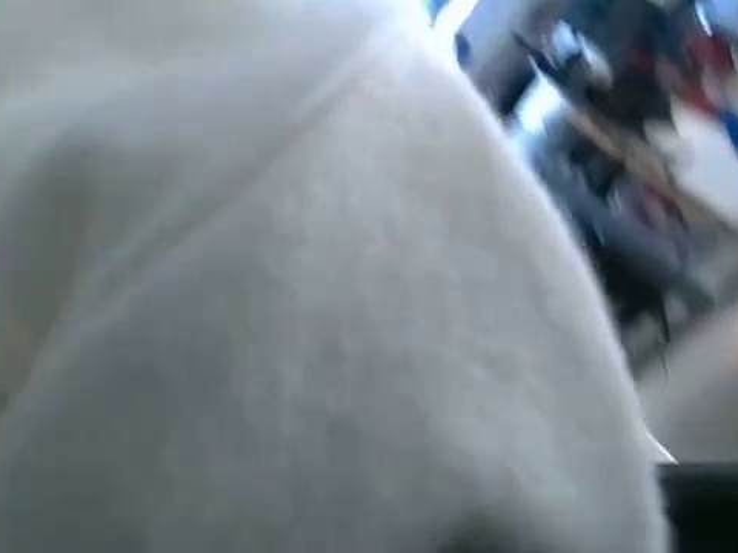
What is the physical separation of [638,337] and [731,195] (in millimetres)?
844

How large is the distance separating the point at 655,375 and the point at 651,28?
2.030 m

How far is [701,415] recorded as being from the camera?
2864 millimetres

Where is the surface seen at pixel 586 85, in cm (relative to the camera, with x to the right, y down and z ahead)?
(127.8, -113.1, 302.0)

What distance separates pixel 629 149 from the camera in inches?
110.61

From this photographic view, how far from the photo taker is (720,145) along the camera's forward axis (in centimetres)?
264.6

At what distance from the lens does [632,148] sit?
2801mm

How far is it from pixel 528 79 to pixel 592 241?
1.144 m

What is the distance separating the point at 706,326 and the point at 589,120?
4.325 feet

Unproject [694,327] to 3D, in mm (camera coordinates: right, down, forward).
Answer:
(1780, 285, 2842)

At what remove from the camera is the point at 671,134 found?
8.908 feet

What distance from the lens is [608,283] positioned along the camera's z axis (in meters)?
2.731

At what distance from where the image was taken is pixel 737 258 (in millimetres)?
2696

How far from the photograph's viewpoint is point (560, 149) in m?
3.028

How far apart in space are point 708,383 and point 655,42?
6.726ft

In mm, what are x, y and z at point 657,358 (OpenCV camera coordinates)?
(1634, 470, 2932)

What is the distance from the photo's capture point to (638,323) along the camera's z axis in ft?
9.079
